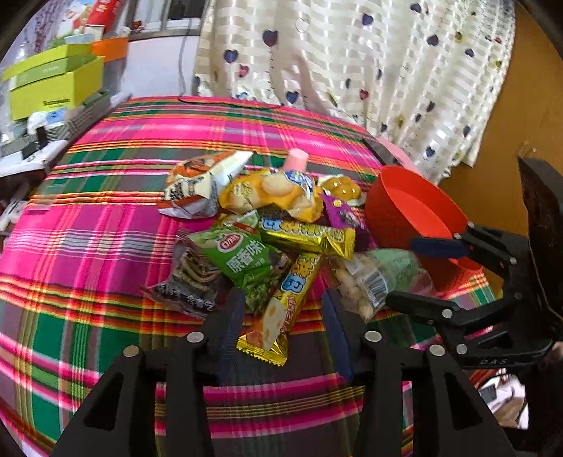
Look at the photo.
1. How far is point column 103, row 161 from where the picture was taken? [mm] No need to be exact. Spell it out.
two hundred forty-one millimetres
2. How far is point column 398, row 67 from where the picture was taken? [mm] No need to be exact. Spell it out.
five hundred seventy-one millimetres
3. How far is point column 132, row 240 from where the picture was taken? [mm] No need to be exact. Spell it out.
one hundred seventy-five millimetres
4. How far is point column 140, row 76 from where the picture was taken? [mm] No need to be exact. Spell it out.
five hundred twenty-two millimetres
